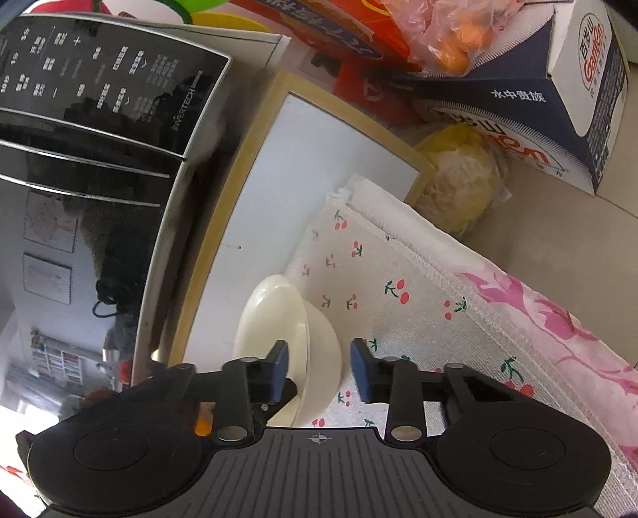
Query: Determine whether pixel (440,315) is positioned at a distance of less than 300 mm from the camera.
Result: yep
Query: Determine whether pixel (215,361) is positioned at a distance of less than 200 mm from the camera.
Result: nope
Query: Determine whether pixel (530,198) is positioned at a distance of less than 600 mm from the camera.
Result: yep
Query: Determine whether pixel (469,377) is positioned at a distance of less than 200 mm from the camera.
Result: yep
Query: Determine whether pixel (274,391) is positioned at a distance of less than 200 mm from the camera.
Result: yep
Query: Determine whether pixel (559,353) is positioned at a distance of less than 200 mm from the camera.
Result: yep
